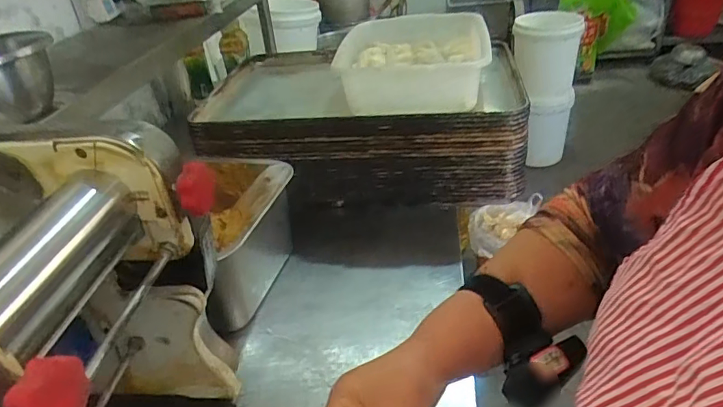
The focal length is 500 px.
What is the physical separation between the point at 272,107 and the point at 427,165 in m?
0.43

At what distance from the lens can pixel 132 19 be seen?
1.19 m

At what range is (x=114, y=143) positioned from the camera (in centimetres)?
39.8

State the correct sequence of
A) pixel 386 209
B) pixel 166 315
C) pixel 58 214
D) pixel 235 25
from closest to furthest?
pixel 58 214
pixel 166 315
pixel 386 209
pixel 235 25

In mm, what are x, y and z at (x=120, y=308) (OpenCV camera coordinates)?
(-249, 109, 516)

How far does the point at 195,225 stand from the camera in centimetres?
47.7

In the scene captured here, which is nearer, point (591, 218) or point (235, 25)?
point (591, 218)

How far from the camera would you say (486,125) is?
83.2cm

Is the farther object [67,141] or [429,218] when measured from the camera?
[429,218]

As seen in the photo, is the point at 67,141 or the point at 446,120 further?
the point at 446,120

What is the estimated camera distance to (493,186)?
0.89 m

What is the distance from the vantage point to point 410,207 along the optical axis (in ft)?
3.05

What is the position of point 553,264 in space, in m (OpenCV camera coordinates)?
(0.152, 0.048, 0.395)

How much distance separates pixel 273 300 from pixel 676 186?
1.819 ft

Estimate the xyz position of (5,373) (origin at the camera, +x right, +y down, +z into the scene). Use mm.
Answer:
(-184, 88, 258)

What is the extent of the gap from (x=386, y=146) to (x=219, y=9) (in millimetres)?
644

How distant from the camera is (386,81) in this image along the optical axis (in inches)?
32.90

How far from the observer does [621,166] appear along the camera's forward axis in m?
0.38

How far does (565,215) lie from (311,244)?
0.61m

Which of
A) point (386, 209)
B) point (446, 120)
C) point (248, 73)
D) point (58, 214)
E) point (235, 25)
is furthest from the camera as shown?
point (235, 25)

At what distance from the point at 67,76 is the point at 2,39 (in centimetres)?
17.1

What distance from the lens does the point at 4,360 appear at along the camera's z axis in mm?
258

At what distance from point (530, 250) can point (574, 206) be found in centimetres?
5.5
